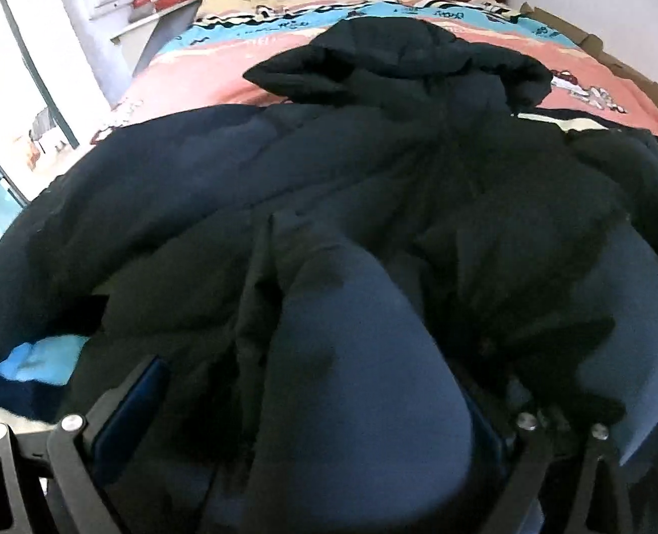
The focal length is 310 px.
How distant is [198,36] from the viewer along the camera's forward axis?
765 millimetres

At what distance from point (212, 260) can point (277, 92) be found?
0.218m

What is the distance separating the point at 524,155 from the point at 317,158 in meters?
0.159

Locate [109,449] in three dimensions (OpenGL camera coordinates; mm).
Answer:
(-56, -49, -56)

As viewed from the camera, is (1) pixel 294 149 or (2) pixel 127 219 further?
(1) pixel 294 149

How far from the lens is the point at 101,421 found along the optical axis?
59mm

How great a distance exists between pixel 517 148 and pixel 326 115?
0.161 m

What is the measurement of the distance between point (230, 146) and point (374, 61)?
0.176 m

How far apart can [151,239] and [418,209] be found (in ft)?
0.560

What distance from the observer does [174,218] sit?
7.13 inches

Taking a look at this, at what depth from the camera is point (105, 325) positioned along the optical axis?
0.492ft

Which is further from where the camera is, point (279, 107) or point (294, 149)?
point (279, 107)

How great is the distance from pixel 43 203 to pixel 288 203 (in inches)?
8.39

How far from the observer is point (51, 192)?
178mm

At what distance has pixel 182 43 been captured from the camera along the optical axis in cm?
74.4

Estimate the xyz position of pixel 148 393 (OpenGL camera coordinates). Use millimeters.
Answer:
(-59, -43, -85)

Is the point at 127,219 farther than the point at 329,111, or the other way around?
the point at 329,111

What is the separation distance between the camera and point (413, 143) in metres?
0.226

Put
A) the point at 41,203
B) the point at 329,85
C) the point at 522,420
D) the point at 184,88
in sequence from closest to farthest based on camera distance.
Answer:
the point at 522,420, the point at 41,203, the point at 329,85, the point at 184,88

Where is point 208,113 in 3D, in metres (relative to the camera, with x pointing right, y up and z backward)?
(-0.104, 0.136, -0.237)

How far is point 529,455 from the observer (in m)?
0.052

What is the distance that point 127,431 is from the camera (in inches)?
2.65

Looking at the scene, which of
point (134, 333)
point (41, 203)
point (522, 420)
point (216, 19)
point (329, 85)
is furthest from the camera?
point (216, 19)
